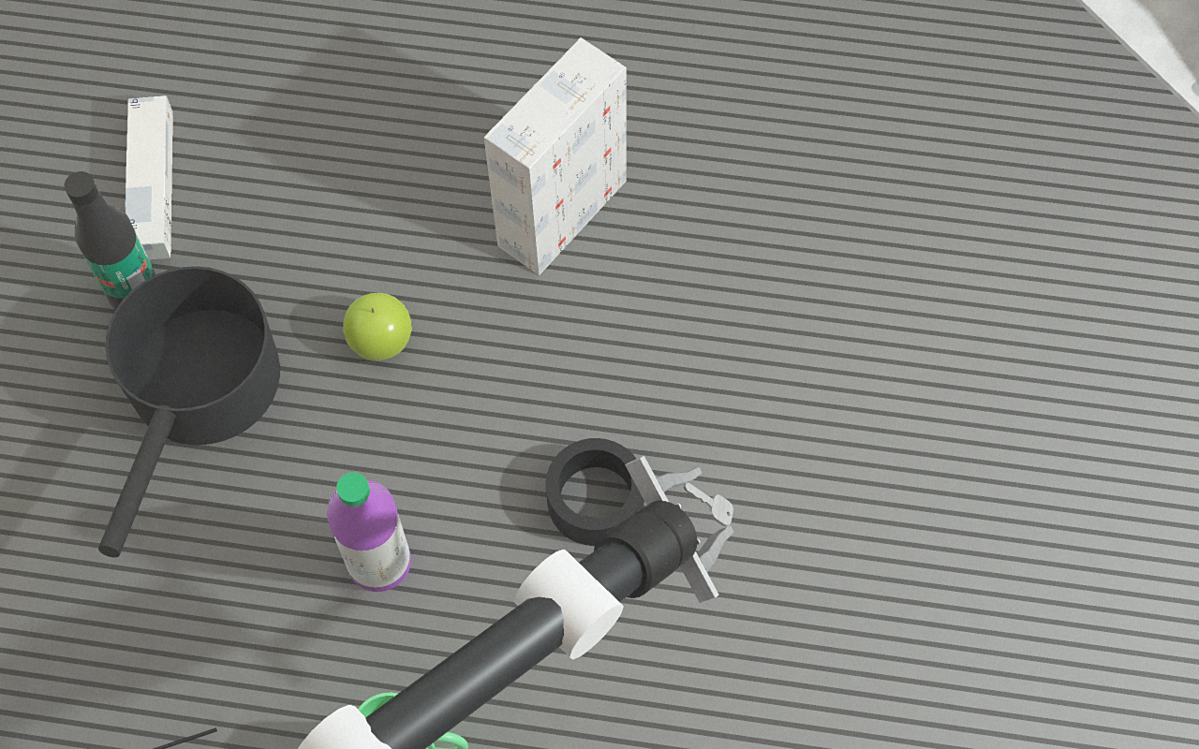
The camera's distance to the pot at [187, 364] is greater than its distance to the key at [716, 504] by 0.41 metres.
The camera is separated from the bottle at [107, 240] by 1.94 metres.
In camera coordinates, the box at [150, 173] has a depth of 2.11 metres.
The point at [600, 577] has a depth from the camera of 1.49 metres.
